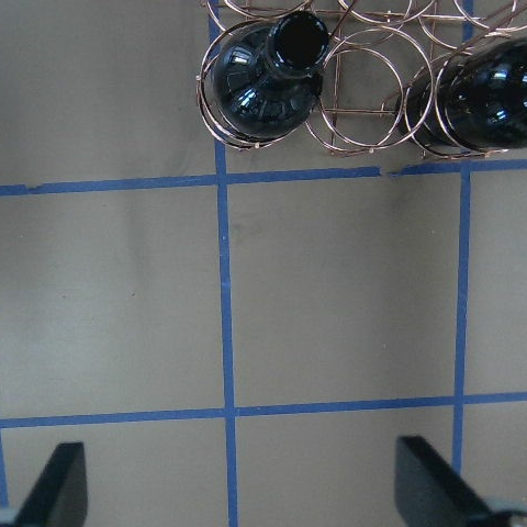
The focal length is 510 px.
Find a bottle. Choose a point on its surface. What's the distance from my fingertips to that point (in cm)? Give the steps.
Where the fingertips would meet: at (237, 450), depth: about 16.0 cm
Bottle: at (493, 96), depth: about 32.7 cm
Forward = object depth - fingertip depth = 32.7 - 16.0 = 16.7 cm
Right of the fingertips: about 17.7 cm
Down from the fingertips: about -16.6 cm
Straight-line distance = sqrt(forward^2 + right^2 + down^2) = sqrt(16.7^2 + 17.7^2 + (-16.6)^2) = 29.5 cm
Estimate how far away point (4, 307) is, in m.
0.51
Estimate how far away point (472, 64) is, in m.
0.35
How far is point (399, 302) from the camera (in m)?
0.51
